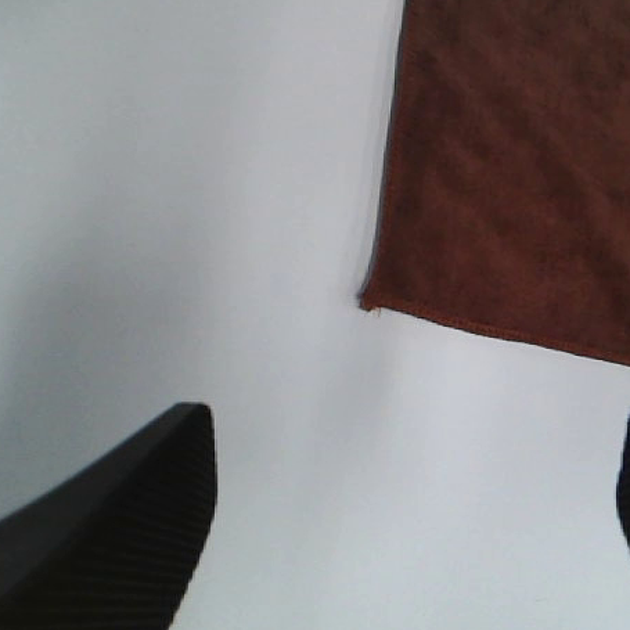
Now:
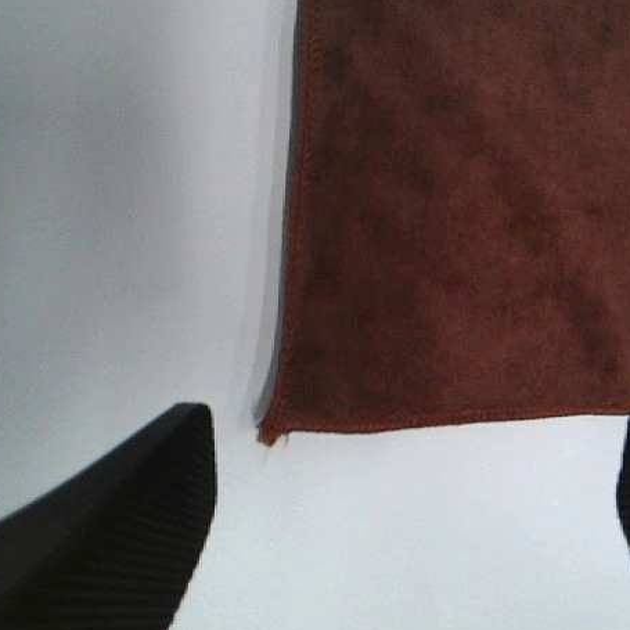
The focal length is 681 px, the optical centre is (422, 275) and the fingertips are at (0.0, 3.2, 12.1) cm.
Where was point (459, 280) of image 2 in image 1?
[508, 227]
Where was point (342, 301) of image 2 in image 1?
[422, 222]
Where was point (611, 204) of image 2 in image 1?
out of view
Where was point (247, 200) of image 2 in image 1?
[361, 140]
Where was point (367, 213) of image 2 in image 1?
[442, 165]
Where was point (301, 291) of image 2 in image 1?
[394, 208]
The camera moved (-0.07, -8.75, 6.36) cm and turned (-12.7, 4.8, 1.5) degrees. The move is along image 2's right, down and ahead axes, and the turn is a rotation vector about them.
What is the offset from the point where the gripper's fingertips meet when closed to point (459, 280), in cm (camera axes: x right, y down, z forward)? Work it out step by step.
Same point in image 1: (508, 227)
Lens distortion: small
Without the rotation = (508, 227) rotated by (12.7, -4.8, -1.5) degrees = (449, 70)
Parallax in y = 70 - 280 = -210 px
Pixels from centre = 70 - 275 = -205 px
Depth = (focal length · move down - pixels from centre · move ahead) / parallax = (681 · (-8.75) - (-205) · 6.36) / (-210) = (-5958.75 - (-1303.8)) / (-210) = -4654.95 / (-210) = 22.2 cm
Right of the camera = (x - centre x) · depth / focal length = (459 - 422) · 22.2 / 681 = 1.2 cm
Down from the camera = (y - centre y) · depth / focal length = (280 - 275) · 22.2 / 681 = 0.2 cm
Offset = (right, down, depth) - fingertips = (1.2, 0.2, 22.2) - (0.0, 3.2, 12.1) = (1.2, -3.0, 10.1) cm
Would the fingertips close on that exact spot? no
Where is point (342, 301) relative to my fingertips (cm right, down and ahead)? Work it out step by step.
Same point in image 1: (422, 222)
Lens distortion: small
Without the rotation = (422, 222) rotated by (12.7, -4.8, -1.5) degrees = (360, 65)
Parallax in y = 65 - 301 = -236 px
Pixels from centre = 65 - 275 = -210 px
Depth = (focal length · move down - pixels from centre · move ahead) / parallax = (681 · (-8.75) - (-210) · 6.36) / (-236) = (-5958.75 - (-1335.6)) / (-236) = -4623.15 / (-236) = 19.6 cm
Right of the camera = (x - centre x) · depth / focal length = (342 - 422) · 19.6 / 681 = -2.3 cm
Down from the camera = (y - centre y) · depth / focal length = (301 - 275) · 19.6 / 681 = 0.7 cm
Offset = (right, down, depth) - fingertips = (-2.3, 0.7, 19.6) - (0.0, 3.2, 12.1) = (-2.3, -2.5, 7.5) cm
Would the fingertips close on that exact spot? no
